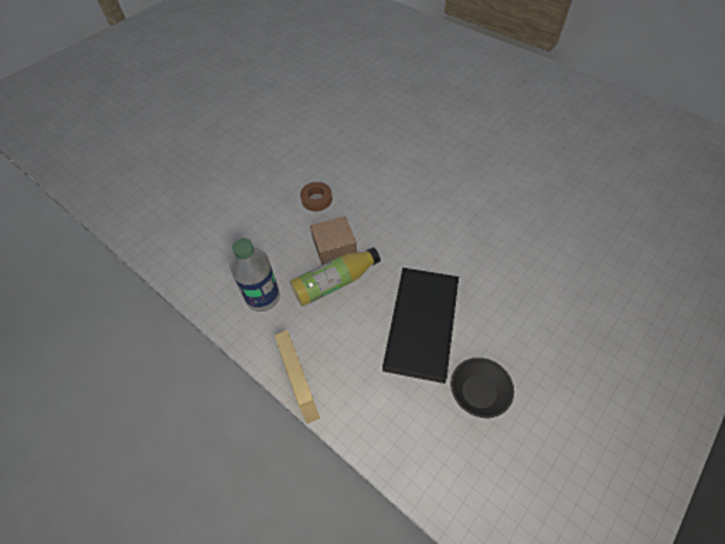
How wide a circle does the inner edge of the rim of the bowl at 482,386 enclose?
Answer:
0.084 meters
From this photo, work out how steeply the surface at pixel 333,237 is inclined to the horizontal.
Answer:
0°
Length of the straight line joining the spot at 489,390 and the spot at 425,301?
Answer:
0.169 meters
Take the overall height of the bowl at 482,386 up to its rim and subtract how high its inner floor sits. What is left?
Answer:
0.020 meters
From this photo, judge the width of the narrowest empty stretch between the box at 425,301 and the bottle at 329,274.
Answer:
0.040 meters
